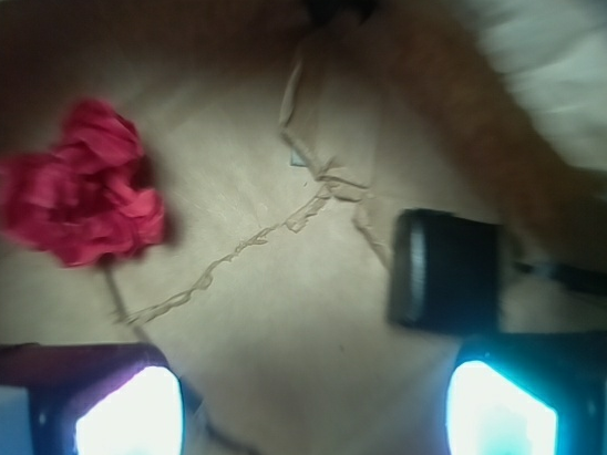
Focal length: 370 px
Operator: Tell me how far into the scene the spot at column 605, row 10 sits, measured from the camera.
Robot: Roughly 0.075 m from the viewpoint.
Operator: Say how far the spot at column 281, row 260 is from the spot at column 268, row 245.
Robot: ~0.009 m
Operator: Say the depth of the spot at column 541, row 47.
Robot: Roughly 0.074 m.
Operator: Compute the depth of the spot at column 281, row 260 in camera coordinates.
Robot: Roughly 0.166 m.
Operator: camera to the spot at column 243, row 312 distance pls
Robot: About 0.162 m.
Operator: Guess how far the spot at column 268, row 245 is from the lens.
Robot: Approximately 0.166 m.
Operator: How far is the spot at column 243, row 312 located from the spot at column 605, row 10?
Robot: 0.156 m or so.
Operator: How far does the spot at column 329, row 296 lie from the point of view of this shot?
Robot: Depth: 0.166 m.
